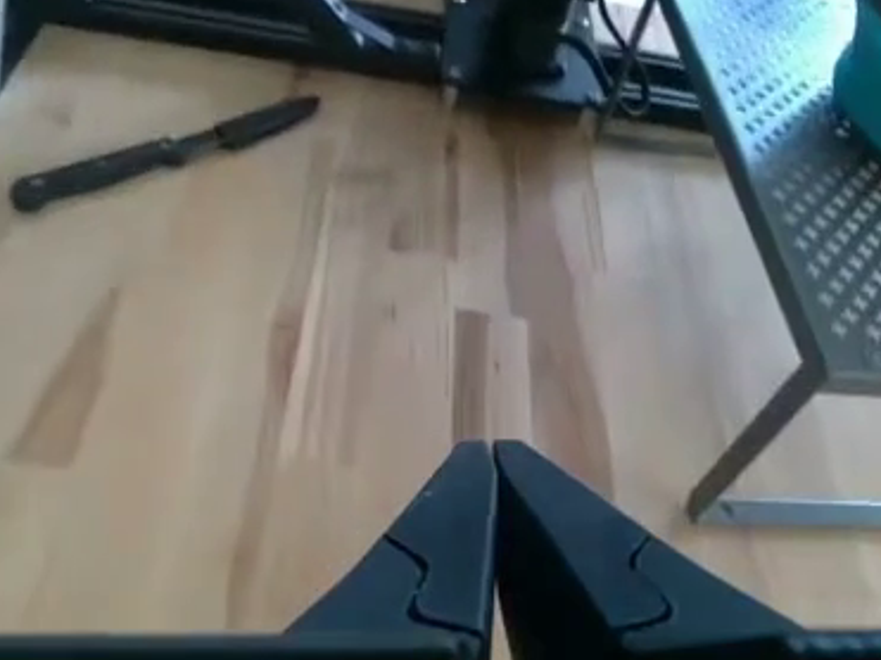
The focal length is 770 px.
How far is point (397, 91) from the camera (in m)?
0.589
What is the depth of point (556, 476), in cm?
9.1
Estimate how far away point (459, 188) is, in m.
0.532
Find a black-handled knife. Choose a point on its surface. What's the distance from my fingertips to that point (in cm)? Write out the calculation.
Where the fingertips would meet: at (503, 467), depth: about 10.9 cm
Black-handled knife: at (89, 176), depth: about 47.0 cm
Forward = object depth - fingertip depth = 47.0 - 10.9 = 36.1 cm
Right of the fingertips: about -21.9 cm
Down from the fingertips: about -11.6 cm
Straight-line distance = sqrt(forward^2 + right^2 + down^2) = sqrt(36.1^2 + (-21.9)^2 + (-11.6)^2) = 43.8 cm
